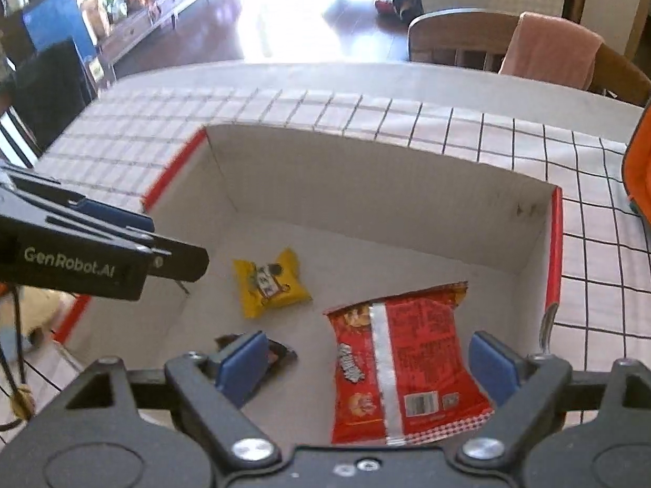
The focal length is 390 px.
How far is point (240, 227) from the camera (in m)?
0.361
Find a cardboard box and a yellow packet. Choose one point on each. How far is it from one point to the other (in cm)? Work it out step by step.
Cardboard box: pixel (377, 220), depth ~ 33.2 cm
Yellow packet: pixel (271, 285), depth ~ 30.4 cm
Offset in the image plane ~ 9.9 cm
Depth offset = 33.2 - 30.4 = 2.8 cm
Distance = sqrt(offset in the image plane**2 + depth offset**2) = sqrt(9.9**2 + 2.8**2) = 10.3 cm
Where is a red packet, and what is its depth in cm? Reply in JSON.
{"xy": [403, 382], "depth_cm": 22.8}
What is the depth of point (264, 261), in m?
0.340
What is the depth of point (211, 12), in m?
2.822
